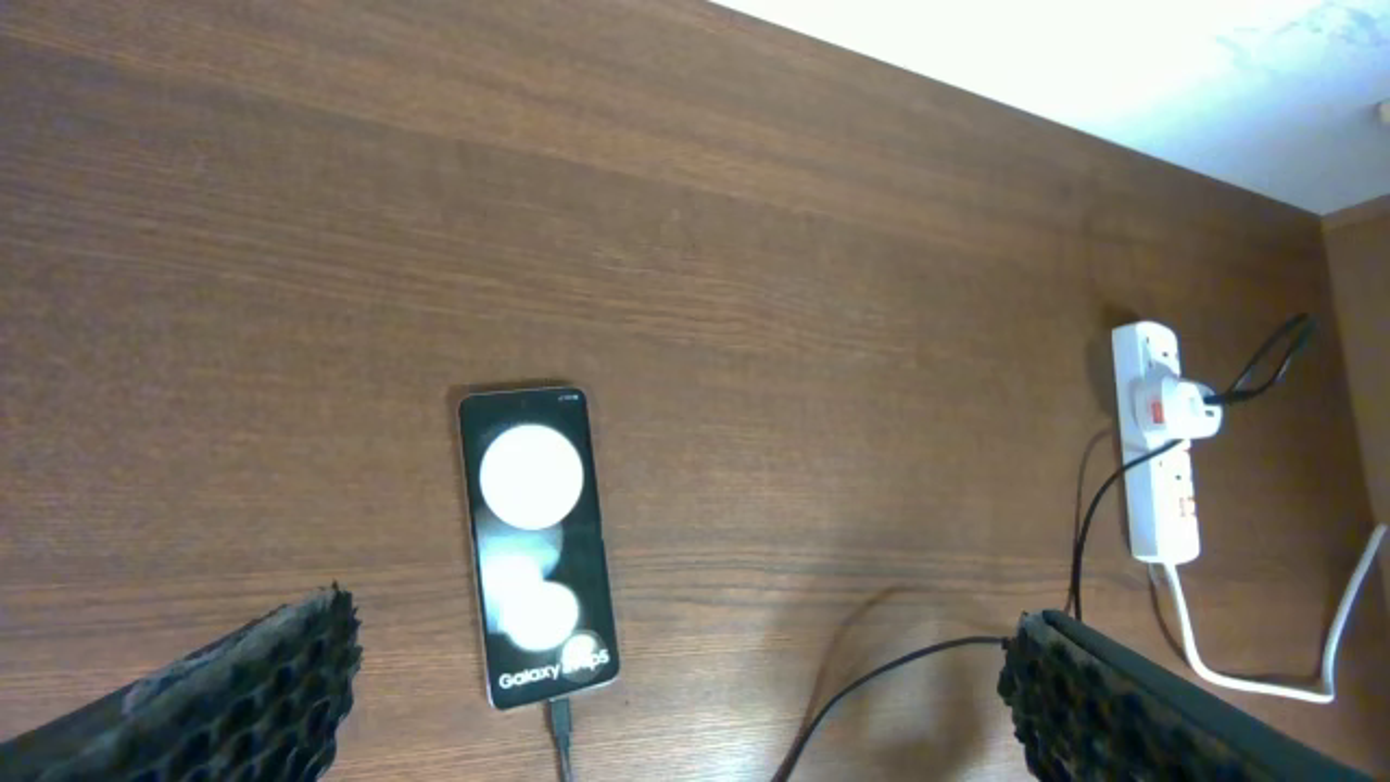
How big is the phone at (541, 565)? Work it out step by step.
Physical size ≈ 16.6 cm
Endpoints: (523, 390), (555, 697)
Size in pixels = √((555 - 523)² + (697 - 390)²) = 309 px
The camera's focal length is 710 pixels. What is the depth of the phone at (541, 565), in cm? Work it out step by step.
Depth = focal length × physical size / size in pixels = 710 × 16.6 / 309 = 38.1 cm
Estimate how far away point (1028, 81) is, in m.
0.598
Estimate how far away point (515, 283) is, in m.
0.410
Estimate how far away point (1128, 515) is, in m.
0.604
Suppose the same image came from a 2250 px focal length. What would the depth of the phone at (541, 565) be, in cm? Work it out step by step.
Depth = focal length × physical size / size in pixels = 2250 × 16.6 / 309 = 120.9 cm
